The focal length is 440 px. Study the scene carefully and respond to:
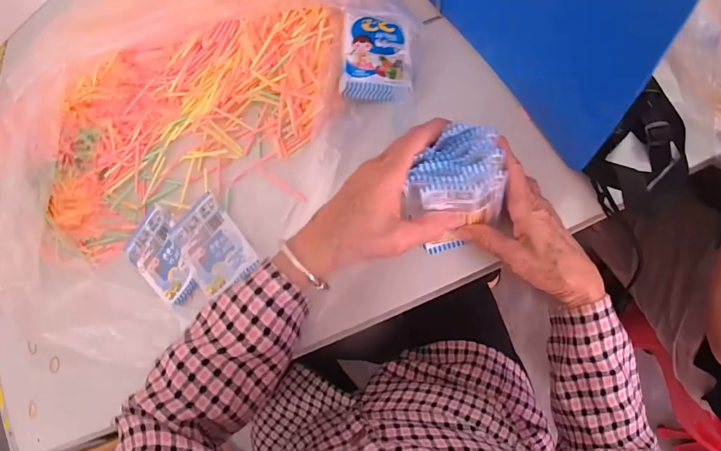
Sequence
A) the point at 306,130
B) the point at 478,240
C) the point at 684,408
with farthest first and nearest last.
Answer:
the point at 684,408 → the point at 306,130 → the point at 478,240

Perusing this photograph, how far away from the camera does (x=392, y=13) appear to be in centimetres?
40.4

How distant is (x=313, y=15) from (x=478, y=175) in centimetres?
27.3

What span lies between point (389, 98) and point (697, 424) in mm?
719

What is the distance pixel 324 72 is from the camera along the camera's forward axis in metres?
0.43

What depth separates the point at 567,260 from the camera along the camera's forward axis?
307 millimetres

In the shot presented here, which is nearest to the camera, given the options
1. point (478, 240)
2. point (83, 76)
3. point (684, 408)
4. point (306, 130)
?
point (478, 240)

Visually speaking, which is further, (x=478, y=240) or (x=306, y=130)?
(x=306, y=130)

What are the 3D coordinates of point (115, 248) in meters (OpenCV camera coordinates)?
(-0.283, 0.020, 0.448)

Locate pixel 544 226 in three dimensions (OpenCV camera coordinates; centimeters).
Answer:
(14.0, -0.1, 31.2)

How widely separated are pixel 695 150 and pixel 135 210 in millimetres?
615

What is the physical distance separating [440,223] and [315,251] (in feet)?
0.31

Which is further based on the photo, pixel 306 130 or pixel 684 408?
pixel 684 408

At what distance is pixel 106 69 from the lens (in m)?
0.49

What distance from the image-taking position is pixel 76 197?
477 mm

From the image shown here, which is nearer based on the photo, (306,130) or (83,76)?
(306,130)

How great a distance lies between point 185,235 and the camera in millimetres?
435

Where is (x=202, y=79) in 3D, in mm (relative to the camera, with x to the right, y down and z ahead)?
(-185, -176, 475)

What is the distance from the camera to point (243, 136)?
44.9 cm

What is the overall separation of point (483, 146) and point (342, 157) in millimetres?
153

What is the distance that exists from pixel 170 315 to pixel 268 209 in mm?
143

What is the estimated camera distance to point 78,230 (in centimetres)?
47.1

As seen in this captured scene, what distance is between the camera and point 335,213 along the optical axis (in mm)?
318
